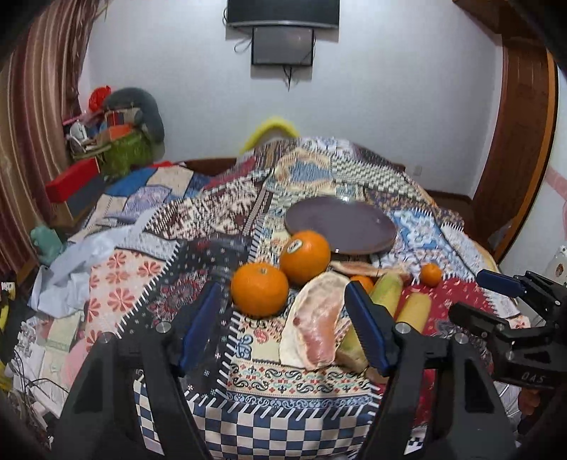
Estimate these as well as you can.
What is the depth value of pixel 445,157? Answer in a sentence.
In this image, the depth of pixel 445,157 is roughly 154.5 centimetres.

What distance separates pixel 381,201 from the camera? Answer in a sentence.
Pixel 381,201 appears at a camera distance of 47.3 centimetres.

Report the depth value at pixel 336,193. Answer in a sentence.
From the lens, pixel 336,193 is about 50.0 centimetres away.

what is distance of pixel 381,150 to the camera
Answer in a sentence.
Looking through the camera, pixel 381,150 is about 155.0 centimetres away.

Please tell me the depth of pixel 406,175 as seen from the camera. Answer in a sentence.
In camera coordinates, pixel 406,175 has a depth of 68.0 centimetres.

